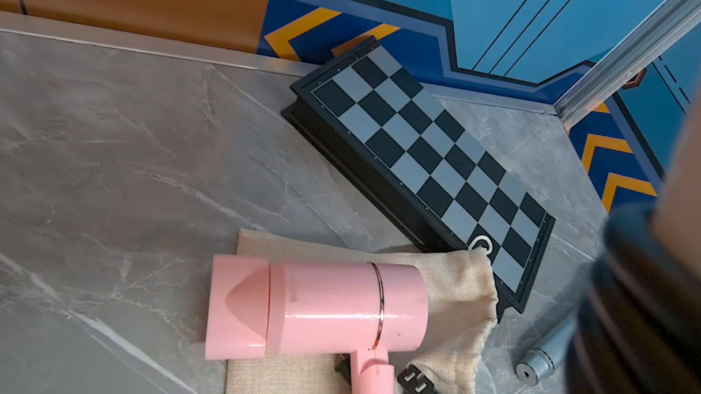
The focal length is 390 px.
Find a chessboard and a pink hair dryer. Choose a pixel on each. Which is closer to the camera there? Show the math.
Chessboard: at (362, 111), depth ≈ 41.1 cm
Pink hair dryer: at (297, 308), depth ≈ 26.2 cm
Compare the depths: 26.2 < 41.1
Closer to the camera: pink hair dryer
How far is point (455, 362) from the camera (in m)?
0.309
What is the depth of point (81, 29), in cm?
34.4
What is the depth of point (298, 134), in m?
0.408
